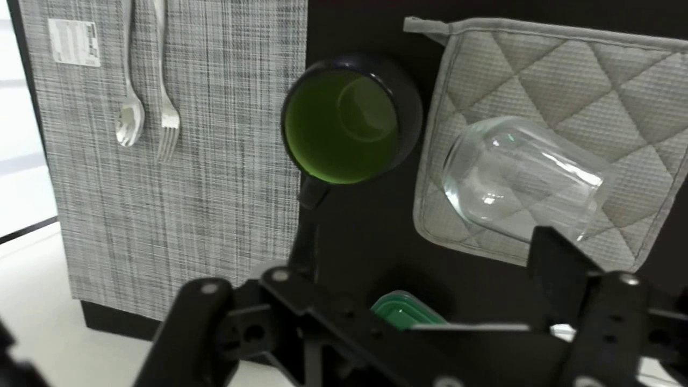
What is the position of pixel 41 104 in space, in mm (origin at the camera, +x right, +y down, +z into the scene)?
(-363, -108, 470)

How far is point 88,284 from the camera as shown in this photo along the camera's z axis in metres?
0.553

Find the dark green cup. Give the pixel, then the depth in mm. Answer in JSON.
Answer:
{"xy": [344, 123], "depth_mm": 340}

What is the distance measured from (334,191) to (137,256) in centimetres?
28.9

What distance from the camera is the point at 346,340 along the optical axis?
8.3 cm

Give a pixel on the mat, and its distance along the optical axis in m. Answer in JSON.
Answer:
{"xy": [592, 76], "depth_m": 0.312}

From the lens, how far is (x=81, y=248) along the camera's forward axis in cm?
53.3

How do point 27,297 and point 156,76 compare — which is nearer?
point 156,76

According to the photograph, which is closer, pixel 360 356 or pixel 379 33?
pixel 360 356

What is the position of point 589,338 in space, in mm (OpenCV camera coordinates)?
(52, 31, 84)

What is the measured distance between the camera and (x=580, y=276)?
126mm

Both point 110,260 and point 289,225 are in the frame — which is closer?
point 289,225

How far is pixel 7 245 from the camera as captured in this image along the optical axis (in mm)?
787

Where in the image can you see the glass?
(513,173)

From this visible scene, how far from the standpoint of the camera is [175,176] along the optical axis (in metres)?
0.454

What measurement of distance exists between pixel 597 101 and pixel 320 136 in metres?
0.226

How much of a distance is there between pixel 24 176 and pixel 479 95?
1071 mm

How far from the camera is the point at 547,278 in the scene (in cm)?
14.6

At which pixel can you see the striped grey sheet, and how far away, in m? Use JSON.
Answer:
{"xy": [216, 173], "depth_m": 0.439}

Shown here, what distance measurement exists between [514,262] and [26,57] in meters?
0.582

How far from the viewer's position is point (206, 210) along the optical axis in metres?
0.459
